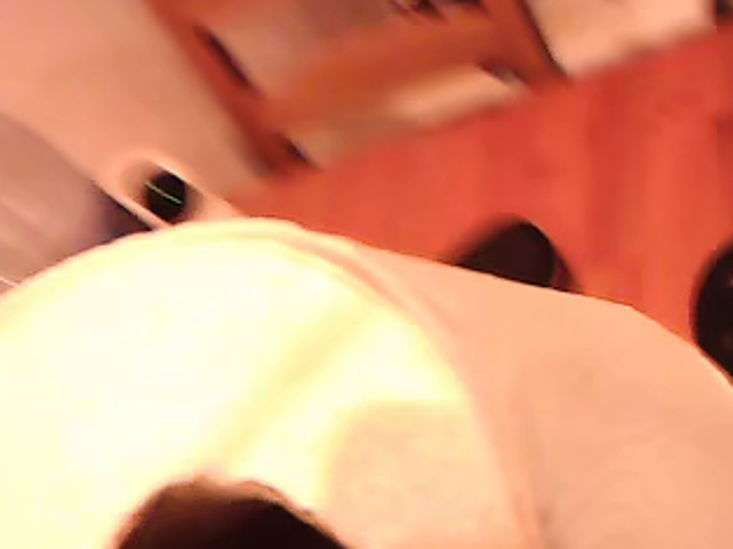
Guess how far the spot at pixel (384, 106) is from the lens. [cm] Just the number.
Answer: 110.8
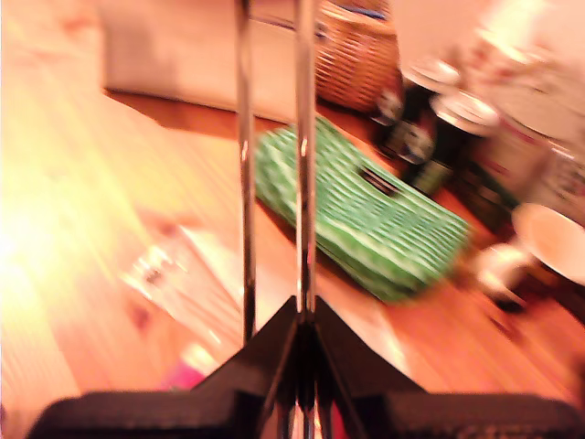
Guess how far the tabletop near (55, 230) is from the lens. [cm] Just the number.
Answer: 33.8
